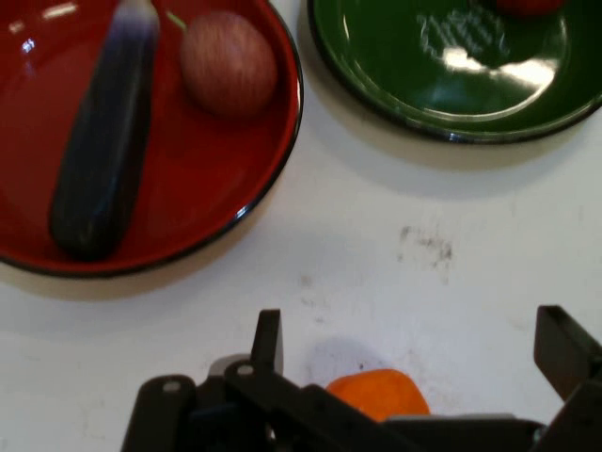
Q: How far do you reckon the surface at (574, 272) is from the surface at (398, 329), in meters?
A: about 0.116 meters
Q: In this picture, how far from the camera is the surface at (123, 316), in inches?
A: about 13.6 inches
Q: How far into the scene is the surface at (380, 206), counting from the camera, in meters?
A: about 0.370 meters
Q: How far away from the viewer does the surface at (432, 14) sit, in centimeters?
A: about 41.9 centimeters
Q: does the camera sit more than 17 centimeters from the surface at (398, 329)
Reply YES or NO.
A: YES
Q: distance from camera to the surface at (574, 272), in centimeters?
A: about 35.5 centimeters
